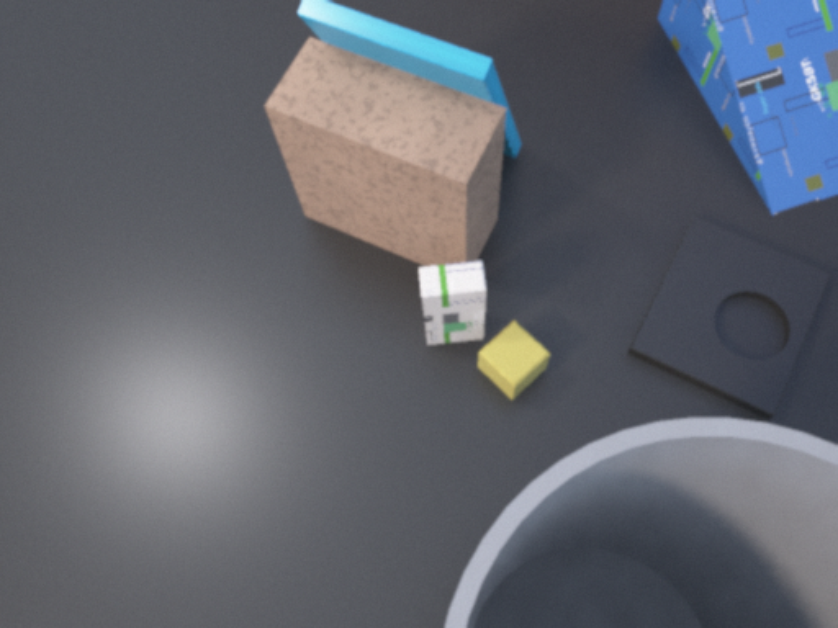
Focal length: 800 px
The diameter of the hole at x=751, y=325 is 0.034 meters.
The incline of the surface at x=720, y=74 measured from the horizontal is 89°.
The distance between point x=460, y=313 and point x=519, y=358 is 0.034 meters.
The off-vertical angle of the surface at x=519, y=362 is 90°.
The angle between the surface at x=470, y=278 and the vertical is 90°.
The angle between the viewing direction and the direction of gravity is 22°.
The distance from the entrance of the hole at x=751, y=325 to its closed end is 0.006 meters.
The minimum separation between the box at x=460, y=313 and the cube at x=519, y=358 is 0.008 meters.
